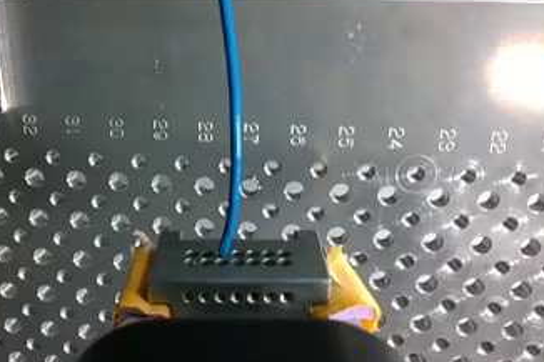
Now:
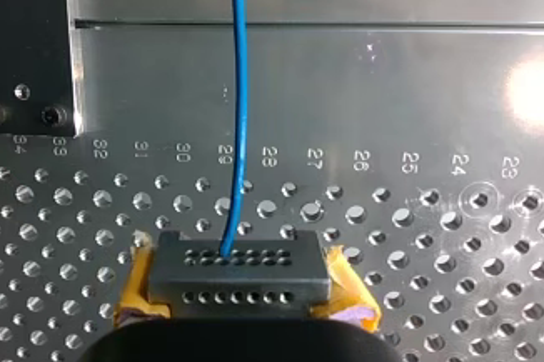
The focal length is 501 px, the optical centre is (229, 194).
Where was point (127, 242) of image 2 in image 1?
[63, 222]
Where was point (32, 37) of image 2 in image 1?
out of view
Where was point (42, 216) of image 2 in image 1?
out of view
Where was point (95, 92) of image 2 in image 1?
[22, 65]
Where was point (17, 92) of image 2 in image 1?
out of view
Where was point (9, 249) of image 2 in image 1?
out of view
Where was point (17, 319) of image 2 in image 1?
out of view
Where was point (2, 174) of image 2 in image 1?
out of view
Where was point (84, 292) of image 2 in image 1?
[21, 275]
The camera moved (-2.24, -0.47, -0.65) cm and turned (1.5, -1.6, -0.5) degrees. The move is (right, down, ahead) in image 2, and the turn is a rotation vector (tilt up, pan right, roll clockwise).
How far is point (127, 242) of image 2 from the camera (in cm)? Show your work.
In image 1: (63, 222)
Lens distortion: small
Without the rotation = (63, 222) rotated by (-1.5, 1.6, 0.5) degrees = (78, 233)
Disparity in x = 78 - 127 = -49 px
Pixels from centre = 78 - 229 = -151 px
Depth = (focal length * move right - pixels from centre * move ahead) / disparity = (501 * (-2.24) - (-151) * (-0.65)) / (-49) = (-1122.24 - 98.15) / (-49) = -1220.39 / (-49) = 24.9 cm
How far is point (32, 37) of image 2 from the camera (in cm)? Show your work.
In image 1: out of view, so can't triangulate
Estimated depth ~ 22.3 cm
